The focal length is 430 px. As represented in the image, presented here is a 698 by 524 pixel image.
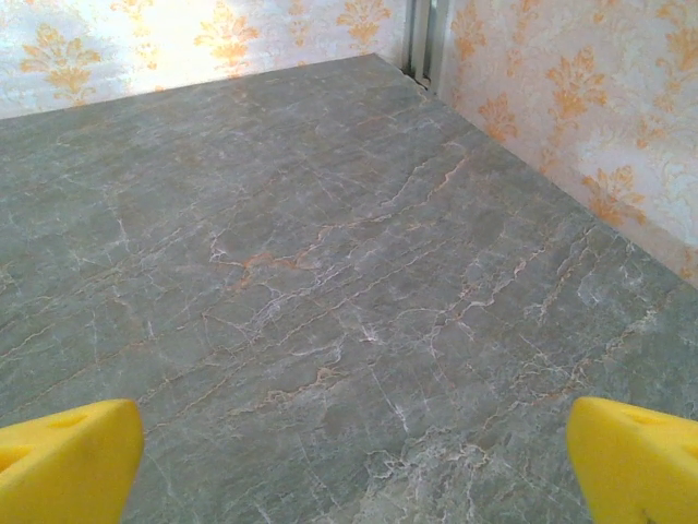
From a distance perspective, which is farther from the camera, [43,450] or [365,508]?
[365,508]

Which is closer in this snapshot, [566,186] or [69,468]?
[69,468]

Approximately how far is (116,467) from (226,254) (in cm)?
16.5

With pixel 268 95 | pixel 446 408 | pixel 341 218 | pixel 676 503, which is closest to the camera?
pixel 676 503

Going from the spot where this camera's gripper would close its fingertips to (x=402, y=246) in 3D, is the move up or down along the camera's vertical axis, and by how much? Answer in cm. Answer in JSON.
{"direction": "up", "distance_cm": 4.2}

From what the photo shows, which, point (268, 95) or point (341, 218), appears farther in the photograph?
point (268, 95)

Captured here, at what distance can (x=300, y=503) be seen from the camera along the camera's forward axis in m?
0.151

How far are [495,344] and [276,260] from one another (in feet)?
0.404

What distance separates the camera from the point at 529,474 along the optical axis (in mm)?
158

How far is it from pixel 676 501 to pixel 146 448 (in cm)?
16.8

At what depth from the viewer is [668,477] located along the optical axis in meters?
0.066

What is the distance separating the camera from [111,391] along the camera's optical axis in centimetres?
18.2

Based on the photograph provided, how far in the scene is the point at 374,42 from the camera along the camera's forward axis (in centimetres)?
46.5

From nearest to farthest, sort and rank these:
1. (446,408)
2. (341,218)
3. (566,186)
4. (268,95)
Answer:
1. (446,408)
2. (341,218)
3. (566,186)
4. (268,95)

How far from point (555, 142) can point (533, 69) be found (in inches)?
2.55

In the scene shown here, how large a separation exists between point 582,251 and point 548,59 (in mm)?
188

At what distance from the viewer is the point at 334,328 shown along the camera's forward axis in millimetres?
206

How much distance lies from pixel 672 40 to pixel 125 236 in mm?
350

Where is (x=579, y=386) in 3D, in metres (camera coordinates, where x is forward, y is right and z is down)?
(0.183, 0.098, 0.056)

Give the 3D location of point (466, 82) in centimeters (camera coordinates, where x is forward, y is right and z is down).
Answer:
(44.3, 11.8, -18.4)

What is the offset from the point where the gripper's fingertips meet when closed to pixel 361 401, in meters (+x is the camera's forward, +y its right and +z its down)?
(0.085, 0.003, 0.025)

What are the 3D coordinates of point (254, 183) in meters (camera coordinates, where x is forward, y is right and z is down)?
(0.292, -0.068, -0.051)

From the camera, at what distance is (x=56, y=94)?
1.227 ft

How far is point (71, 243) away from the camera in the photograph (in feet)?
0.820

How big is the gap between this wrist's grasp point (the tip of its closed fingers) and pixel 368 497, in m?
0.078

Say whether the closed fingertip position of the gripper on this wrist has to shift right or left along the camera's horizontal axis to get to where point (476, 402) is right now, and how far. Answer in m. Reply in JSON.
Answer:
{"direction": "right", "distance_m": 0.051}

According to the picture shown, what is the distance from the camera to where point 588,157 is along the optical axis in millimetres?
335
